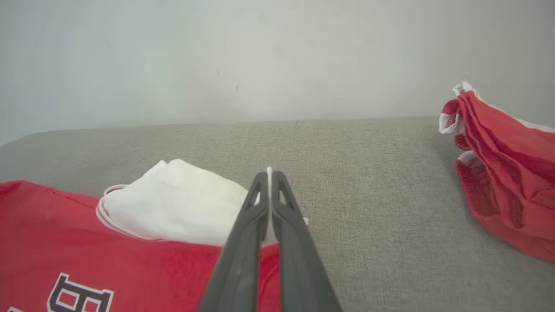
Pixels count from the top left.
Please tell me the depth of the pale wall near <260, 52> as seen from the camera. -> 41.7cm
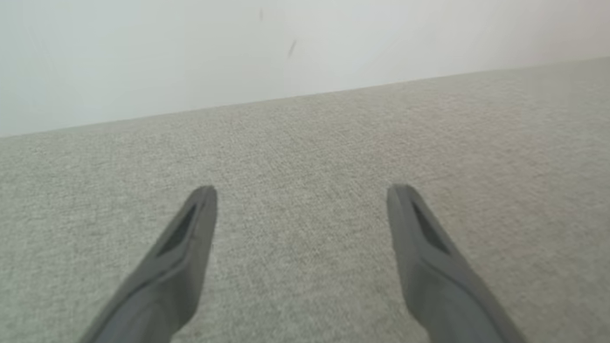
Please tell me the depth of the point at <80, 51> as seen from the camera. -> 41.0cm
